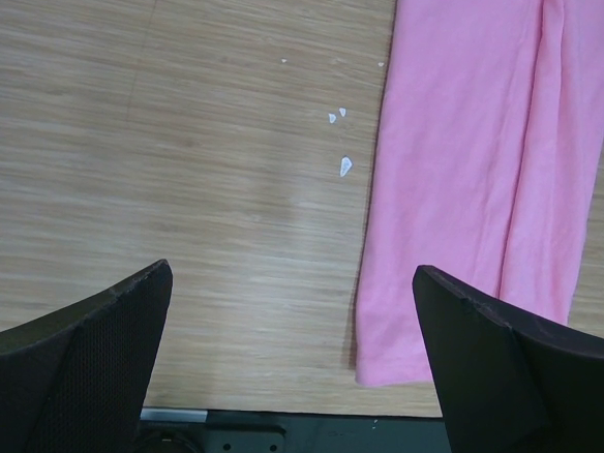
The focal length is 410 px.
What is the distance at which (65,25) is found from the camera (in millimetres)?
293

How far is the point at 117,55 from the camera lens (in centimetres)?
30.1

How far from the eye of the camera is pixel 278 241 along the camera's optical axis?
1.118ft

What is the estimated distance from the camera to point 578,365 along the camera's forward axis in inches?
2.50

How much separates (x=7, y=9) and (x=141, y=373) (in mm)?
304

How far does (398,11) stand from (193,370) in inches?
13.59

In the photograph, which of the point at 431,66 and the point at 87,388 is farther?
the point at 431,66

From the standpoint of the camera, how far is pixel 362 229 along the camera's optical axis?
352 millimetres

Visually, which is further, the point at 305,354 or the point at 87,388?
the point at 305,354

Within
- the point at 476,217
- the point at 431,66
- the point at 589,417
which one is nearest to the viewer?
the point at 589,417

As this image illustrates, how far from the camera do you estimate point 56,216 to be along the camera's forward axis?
30.8cm

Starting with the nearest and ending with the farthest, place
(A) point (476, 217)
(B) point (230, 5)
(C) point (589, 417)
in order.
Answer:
(C) point (589, 417), (B) point (230, 5), (A) point (476, 217)

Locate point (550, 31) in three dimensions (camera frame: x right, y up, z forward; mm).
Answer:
(221, 174, 354)

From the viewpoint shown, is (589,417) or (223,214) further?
(223,214)

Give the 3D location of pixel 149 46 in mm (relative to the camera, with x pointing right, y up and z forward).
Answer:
(-115, 136, 304)

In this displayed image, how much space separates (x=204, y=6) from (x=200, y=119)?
0.085 metres

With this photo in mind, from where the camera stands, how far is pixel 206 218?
0.328 metres

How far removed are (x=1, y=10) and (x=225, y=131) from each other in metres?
0.175

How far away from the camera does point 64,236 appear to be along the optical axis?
31.1cm

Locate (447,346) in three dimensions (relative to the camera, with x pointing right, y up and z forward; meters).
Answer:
(0.042, -0.035, 0.118)

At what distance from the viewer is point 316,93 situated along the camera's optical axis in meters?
0.330

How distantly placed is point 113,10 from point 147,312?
0.886 feet

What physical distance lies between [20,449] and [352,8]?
0.347m
